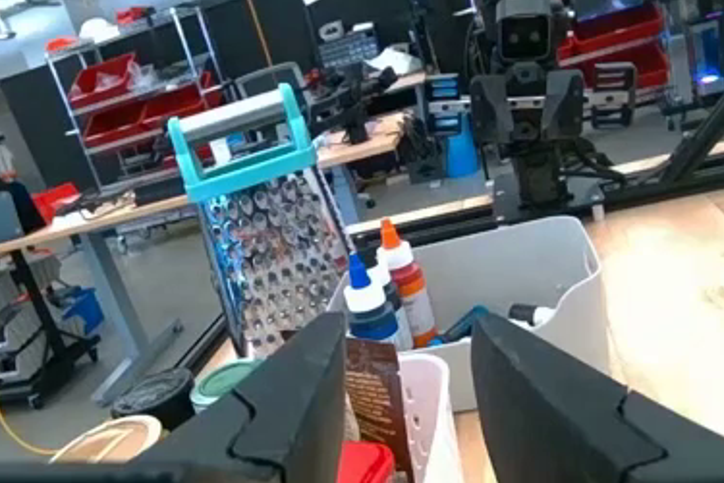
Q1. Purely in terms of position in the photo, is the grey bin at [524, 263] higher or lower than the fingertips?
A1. higher

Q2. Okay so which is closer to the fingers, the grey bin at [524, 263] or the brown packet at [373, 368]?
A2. brown packet

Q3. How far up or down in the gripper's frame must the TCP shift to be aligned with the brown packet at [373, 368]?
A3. down 104 mm

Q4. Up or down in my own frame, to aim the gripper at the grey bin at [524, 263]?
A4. down

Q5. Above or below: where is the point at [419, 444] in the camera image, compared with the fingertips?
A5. below

